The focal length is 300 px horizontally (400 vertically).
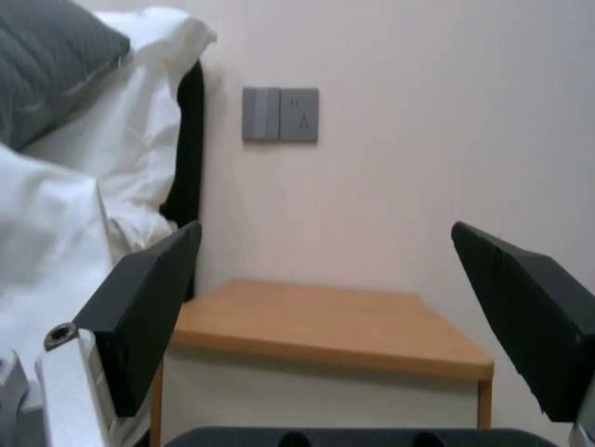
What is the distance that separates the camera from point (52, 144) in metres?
0.458

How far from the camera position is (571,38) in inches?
24.39

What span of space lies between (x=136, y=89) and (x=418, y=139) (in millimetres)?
568

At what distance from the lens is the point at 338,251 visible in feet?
2.213

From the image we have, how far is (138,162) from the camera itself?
0.540m

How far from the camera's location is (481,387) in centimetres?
30.9

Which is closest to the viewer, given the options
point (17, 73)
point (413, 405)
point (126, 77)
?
point (413, 405)

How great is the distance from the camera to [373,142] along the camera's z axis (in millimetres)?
668

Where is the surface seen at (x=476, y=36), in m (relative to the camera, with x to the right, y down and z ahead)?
(0.383, -0.296, 0.642)

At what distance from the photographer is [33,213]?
0.480 ft

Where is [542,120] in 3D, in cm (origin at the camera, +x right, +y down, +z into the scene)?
(51.0, -15.9, 62.6)

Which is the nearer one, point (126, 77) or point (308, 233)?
point (126, 77)

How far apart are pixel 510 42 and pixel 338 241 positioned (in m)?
0.480

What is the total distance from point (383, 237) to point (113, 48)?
578mm

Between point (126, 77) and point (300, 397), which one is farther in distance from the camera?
point (126, 77)

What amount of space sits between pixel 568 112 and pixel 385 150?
14.68 inches

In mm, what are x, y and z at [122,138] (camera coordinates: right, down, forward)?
(-301, -108, 520)

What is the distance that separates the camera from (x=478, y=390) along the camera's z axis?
1.015 ft

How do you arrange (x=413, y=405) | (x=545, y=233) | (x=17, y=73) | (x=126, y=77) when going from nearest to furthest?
(x=413, y=405) < (x=17, y=73) < (x=126, y=77) < (x=545, y=233)

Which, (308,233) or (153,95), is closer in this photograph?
(153,95)

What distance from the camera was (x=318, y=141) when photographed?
2.236 ft

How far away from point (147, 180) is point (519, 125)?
2.448 feet

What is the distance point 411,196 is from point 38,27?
0.671 metres
